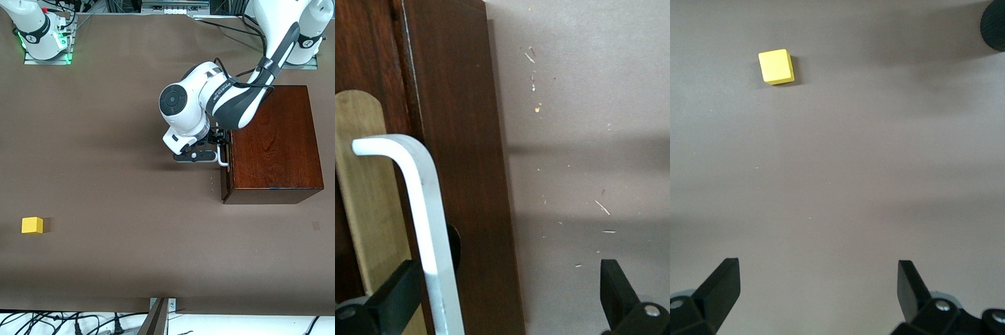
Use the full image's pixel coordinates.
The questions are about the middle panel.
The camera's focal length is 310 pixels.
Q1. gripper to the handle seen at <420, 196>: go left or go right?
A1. I'd say left.

